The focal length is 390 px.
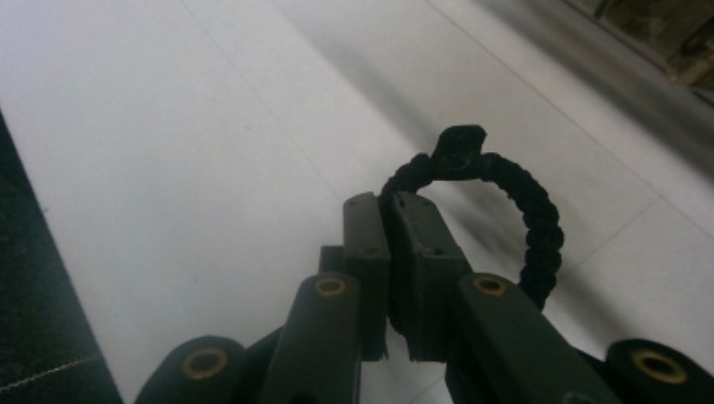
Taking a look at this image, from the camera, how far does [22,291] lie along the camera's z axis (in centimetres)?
15.9

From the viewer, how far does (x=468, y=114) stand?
160 millimetres

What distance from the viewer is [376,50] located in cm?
17.7

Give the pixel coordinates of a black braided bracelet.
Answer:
[537, 224]

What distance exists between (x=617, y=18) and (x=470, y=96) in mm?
82

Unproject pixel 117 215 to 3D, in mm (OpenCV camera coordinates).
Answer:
(-104, 6, 165)

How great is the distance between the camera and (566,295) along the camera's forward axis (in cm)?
13.3

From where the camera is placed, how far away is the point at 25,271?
0.530 feet

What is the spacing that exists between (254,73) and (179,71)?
39 mm

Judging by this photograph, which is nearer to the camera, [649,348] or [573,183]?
[649,348]

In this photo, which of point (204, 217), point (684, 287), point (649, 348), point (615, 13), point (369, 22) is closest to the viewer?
point (649, 348)

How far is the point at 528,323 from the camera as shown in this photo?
0.197 feet

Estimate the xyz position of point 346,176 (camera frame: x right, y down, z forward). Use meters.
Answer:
(-0.004, -0.011, 0.158)

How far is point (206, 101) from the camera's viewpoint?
0.589 ft

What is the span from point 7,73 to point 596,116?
0.940 ft

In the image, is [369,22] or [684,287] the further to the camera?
[369,22]

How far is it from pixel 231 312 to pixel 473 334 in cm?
10.9

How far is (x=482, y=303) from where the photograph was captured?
65 mm

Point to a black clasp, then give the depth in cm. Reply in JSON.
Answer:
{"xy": [459, 149], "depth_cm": 9.6}
